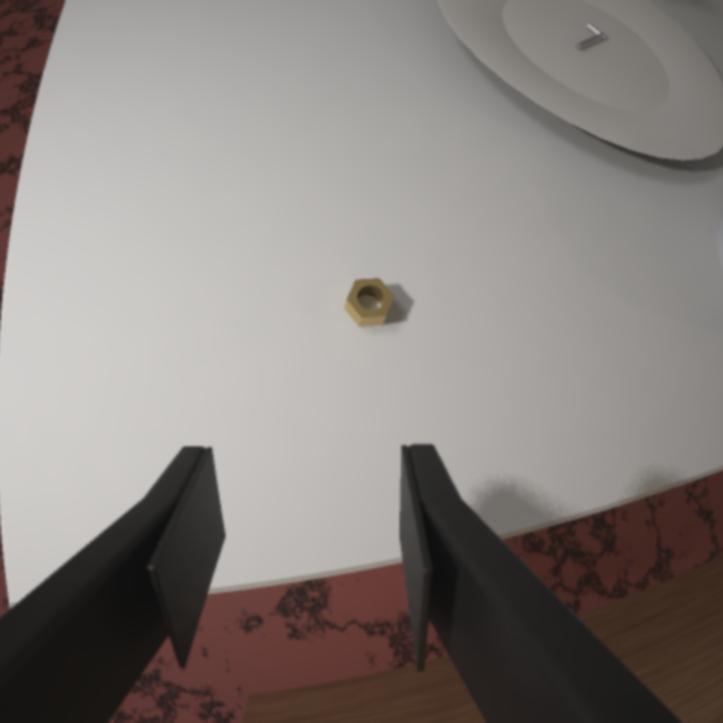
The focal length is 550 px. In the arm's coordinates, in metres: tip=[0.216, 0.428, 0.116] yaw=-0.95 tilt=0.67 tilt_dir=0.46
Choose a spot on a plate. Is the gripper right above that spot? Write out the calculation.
Plate: pixel (607, 77)
Spot straight below the gripper: (300, 515)
Gap right in the picture ≈ 0.178 m
Gap up in the picture ≈ 0.245 m
Picture right, in the arm's axes = (cos(yaw), sin(yaw)) = (cos(-0.95), sin(-0.95)) = (0.582, -0.813)
Picture up, in the arm's axes = (-sin(yaw), cos(yaw)) = (0.813, 0.582)
Move = gap right × picture right + gap up × picture up = 0.178 × (0.582, -0.813) + 0.245 × (0.813, 0.582) = (0.303, -0.002) m
New position = tip + move = (0.216, 0.428) + (0.303, -0.002) = (0.519, 0.426) m
Distance to move = √(0.303² + (-0.002)²) = 0.303 m
Lined up (within 0.02 m)? 0.303 ≥ 0.02, so no
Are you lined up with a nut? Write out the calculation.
Nut: pixel (372, 291)
Spot straight below the gripper: (300, 515)
Gap right in the picture ≈ 0.026 m
Gap up in the picture ≈ 0.083 m
Picture right, in the arm's axes = (cos(yaw), sin(yaw)) = (cos(-0.95), sin(-0.95)) = (0.582, -0.813)
Picture up, in the arm's axes = (-sin(yaw), cos(yaw)) = (0.813, 0.582)
Move = gap right × picture right + gap up × picture up = 0.026 × (0.582, -0.813) + 0.083 × (0.813, 0.582) = (0.083, 0.027) m
New position = tip + move = (0.216, 0.428) + (0.083, 0.027) = (0.299, 0.455) m
Distance to move = √(0.083² + 0.027²) = 0.087 m
Lined up (within 0.02 m)? 0.087 ≥ 0.02, so no
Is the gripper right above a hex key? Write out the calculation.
Hex key: pixel (591, 39)
Spot straight below the gripper: (300, 515)
Gap right in the picture ≈ 0.175 m
Gap up in the picture ≈ 0.278 m
Picture right, in the arm's axes = (cos(yaw), sin(yaw)) = (cos(-0.95), sin(-0.95)) = (0.582, -0.813)
Picture up, in the arm's axes = (-sin(yaw), cos(yaw)) = (0.813, 0.582)
Move = gap right × picture right + gap up × picture up = 0.175 × (0.582, -0.813) + 0.278 × (0.813, 0.582) = (0.328, 0.020) m
New position = tip + move = (0.216, 0.428) + (0.328, 0.020) = (0.544, 0.448) m
Distance to move = √(0.328² + 0.020²) = 0.329 m
Lined up (within 0.02 m)? 0.329 ≥ 0.02, so no
